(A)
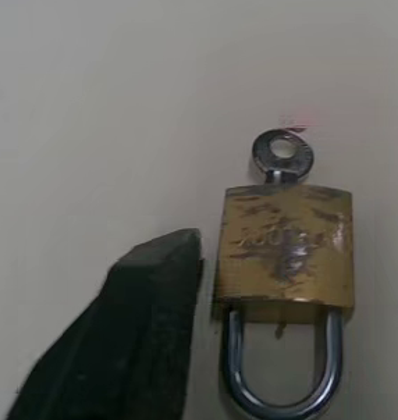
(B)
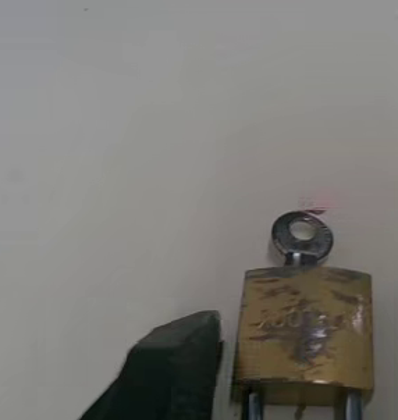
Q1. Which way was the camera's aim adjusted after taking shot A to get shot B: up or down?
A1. up

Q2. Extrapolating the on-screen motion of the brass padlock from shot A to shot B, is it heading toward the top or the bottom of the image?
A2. the bottom

